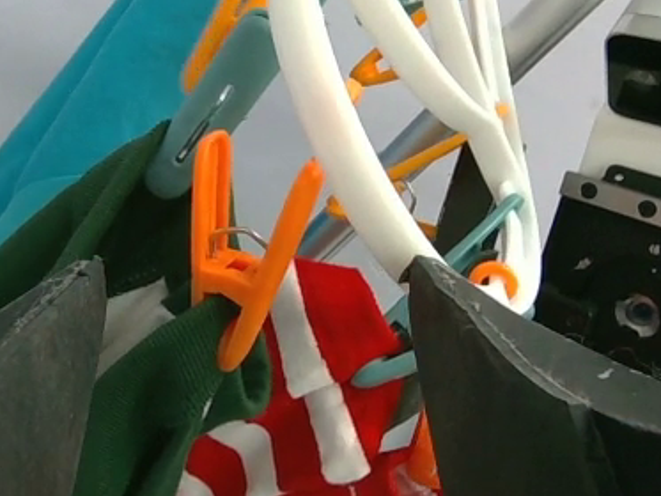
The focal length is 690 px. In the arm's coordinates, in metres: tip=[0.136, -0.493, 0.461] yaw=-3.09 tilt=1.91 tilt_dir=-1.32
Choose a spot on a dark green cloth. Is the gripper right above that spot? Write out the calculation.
Dark green cloth: at (163, 395)
Where the gripper would land: (201, 356)
Offset right in the picture ≈ -0.003 m
Offset up in the picture ≈ 0.000 m
Picture right, in the arm's axes = (cos(yaw), sin(yaw)) = (cos(-3.09), sin(-3.09)) = (-0.999, -0.052)
Picture up, in the arm's axes = (-sin(yaw), cos(yaw)) = (0.052, -0.999)
Move = offset right * picture right + offset up * picture up = -0.003 * (-0.999, -0.052) + 0.000 * (0.052, -0.999) = (0.003, 0.000) m
Target = tip + move = (0.136, -0.493) + (0.003, 0.000) = (0.139, -0.493) m
Distance to move = sqrt(0.003^2 + 0.000^2) = 0.003 m
Lined up (within 0.02 m)? 0.003 < 0.02, so yes
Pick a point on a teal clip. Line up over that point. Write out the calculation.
Teal clip: at (380, 371)
Where the gripper would land: (201, 356)
Offset right in the picture ≈ 0.060 m
Offset up in the picture ≈ 0.035 m (measured parallel to the ground, though from here the point appears below the landing spot)
Picture right, in the arm's axes = (cos(yaw), sin(yaw)) = (cos(-3.09), sin(-3.09)) = (-0.999, -0.052)
Picture up, in the arm's axes = (-sin(yaw), cos(yaw)) = (0.052, -0.999)
Move = offset right * picture right + offset up * picture up = 0.060 * (-0.999, -0.052) + 0.035 * (0.052, -0.999) = (-0.058, -0.038) m
Target = tip + move = (0.136, -0.493) + (-0.058, -0.038) = (0.078, -0.531) m
Distance to move = sqrt((-0.058)^2 + (-0.038)^2) = 0.069 m
Lined up already (within 0.02 m)? 0.069 >= 0.02, so no
